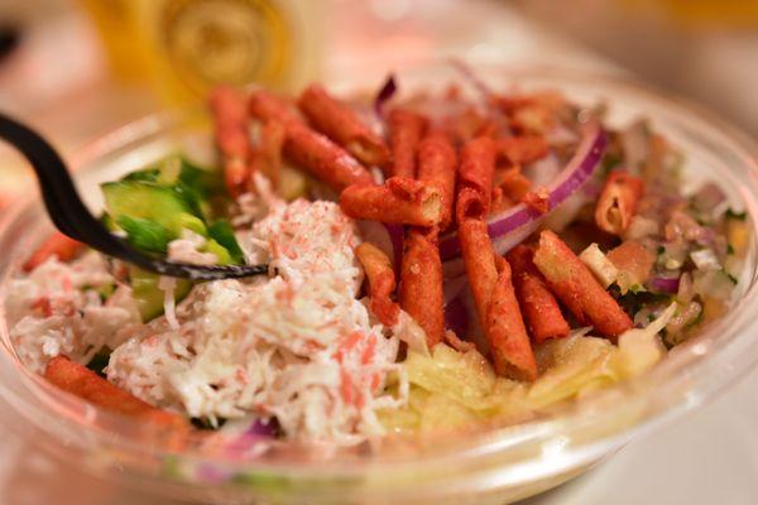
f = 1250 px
Let's figure out how wide the sliced red onion located at (559, 193) is. [cm]
It measures about 0.7 centimeters.
What's the shredded imitation crab meat located at (274, 336)'s width, in cm?
Approximately 6.4 centimeters.
How far into the scene is the red tortilla strip located at (106, 394), counting from the camera, in cm?
Looks like 27.2 centimeters.
depth of the sliced red onion located at (559, 193)
[cm]
Looks like 30.7 centimeters.
